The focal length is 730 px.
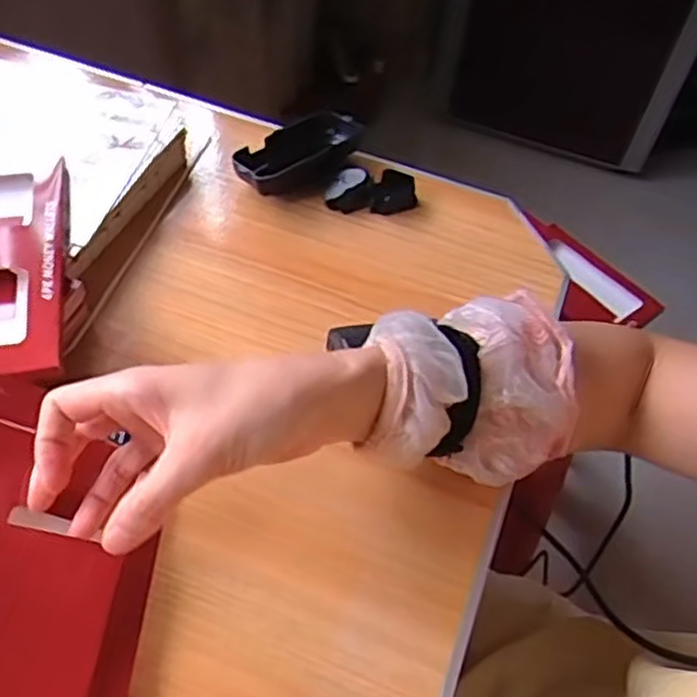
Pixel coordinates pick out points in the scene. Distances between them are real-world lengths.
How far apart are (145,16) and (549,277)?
1.24 m

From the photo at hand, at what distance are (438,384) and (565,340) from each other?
0.304ft

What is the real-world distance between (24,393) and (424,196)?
35.4 cm

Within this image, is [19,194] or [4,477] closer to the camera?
[4,477]

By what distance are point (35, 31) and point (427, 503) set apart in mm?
1444

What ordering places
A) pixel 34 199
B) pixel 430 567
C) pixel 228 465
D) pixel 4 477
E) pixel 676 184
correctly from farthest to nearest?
pixel 676 184
pixel 34 199
pixel 430 567
pixel 4 477
pixel 228 465

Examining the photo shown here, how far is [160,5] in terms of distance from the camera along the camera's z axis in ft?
4.75

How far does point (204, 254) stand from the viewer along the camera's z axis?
21.45 inches

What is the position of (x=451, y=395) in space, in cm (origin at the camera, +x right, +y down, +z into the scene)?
(5.1, 2.4, 36.5)

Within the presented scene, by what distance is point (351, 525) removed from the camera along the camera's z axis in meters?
0.42

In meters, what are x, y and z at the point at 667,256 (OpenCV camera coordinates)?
(0.847, -0.245, 1.940)

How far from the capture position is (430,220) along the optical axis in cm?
58.3

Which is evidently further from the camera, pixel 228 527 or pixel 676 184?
pixel 676 184

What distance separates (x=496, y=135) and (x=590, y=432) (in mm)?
1602

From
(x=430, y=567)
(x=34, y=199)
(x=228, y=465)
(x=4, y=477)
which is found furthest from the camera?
(x=34, y=199)

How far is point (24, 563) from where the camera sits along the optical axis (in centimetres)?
35.0

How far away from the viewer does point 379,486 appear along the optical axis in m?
0.43

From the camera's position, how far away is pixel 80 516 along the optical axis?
372 millimetres

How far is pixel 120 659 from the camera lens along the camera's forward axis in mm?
356

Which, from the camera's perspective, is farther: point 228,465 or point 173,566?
point 173,566

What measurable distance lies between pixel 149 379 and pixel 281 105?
1.52 m

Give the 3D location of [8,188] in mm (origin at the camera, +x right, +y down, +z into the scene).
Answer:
(-236, -110, 505)

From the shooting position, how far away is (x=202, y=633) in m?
0.38
